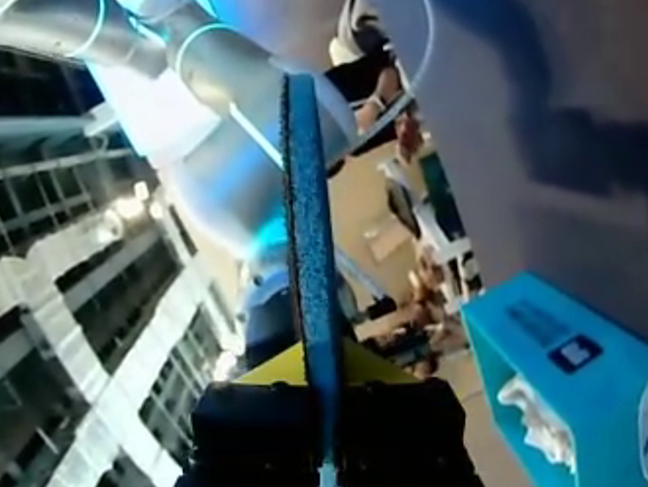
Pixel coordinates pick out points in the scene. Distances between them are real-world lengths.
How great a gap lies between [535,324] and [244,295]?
1.342ft

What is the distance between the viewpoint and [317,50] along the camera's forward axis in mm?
1932

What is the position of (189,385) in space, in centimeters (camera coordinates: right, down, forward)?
(-222.5, 243.9, 645.0)

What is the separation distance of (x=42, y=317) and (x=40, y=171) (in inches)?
84.18

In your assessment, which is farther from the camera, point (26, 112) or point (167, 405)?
point (167, 405)

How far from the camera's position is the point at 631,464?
35.2 centimetres

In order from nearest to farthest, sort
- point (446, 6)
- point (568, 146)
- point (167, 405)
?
point (568, 146)
point (446, 6)
point (167, 405)

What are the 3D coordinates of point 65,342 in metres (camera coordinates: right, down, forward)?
(-3.027, 1.284, 4.157)

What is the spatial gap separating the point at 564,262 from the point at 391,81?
44.96 inches

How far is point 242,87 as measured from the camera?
1.228 ft

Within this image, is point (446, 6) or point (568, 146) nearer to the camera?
point (568, 146)

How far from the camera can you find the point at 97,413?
13.910 feet

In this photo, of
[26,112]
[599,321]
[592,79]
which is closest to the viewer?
[592,79]

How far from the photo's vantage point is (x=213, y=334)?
7.297 m

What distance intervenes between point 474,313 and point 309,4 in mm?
1779

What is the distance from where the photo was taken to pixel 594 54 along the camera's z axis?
0.921 feet

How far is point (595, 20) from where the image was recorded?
25.6cm

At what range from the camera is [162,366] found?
18.961 ft

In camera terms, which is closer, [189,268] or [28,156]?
[28,156]

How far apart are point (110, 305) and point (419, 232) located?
203.59 inches

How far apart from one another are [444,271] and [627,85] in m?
1.501

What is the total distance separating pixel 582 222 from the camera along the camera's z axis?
43.1 centimetres

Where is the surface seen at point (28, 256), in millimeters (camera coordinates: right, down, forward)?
(-3426, 286, 3963)
